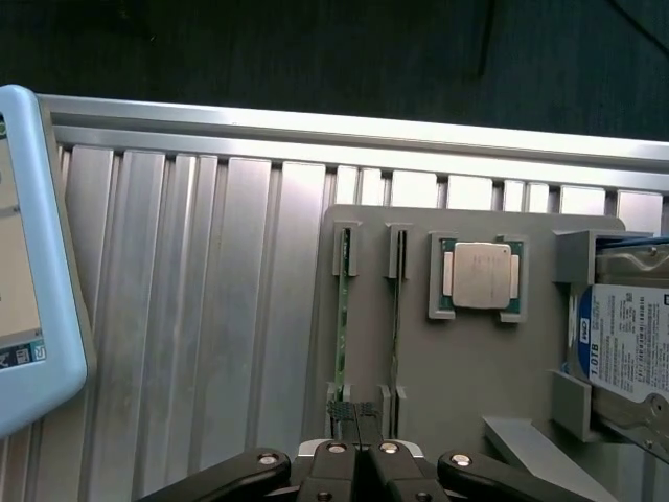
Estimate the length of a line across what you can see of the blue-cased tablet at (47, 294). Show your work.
True span ~ 20.0 cm
Edge pixels: (47, 113), (47, 412)
Span in the image = 412 - 113 = 299 px
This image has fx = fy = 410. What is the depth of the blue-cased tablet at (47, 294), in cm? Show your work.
Distance from the camera = focal length * true span / span in the image = 410 * 20.0 / 299 = 27.4 cm
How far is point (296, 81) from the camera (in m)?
1.165
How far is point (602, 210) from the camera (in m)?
0.289
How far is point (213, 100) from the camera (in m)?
1.164
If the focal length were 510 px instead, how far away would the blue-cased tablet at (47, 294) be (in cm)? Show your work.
Distance from the camera = focal length * true span / span in the image = 510 * 20.0 / 299 = 34.1 cm
